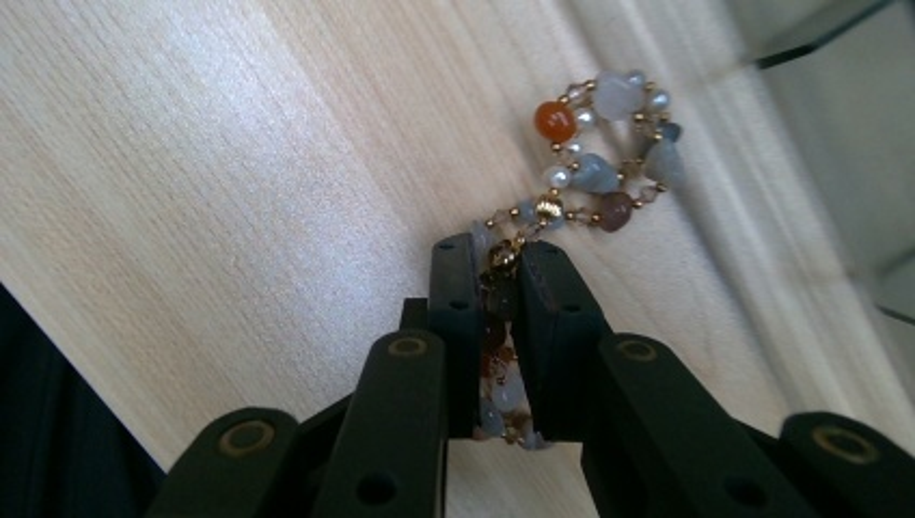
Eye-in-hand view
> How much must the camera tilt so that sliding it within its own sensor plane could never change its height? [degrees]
12 deg
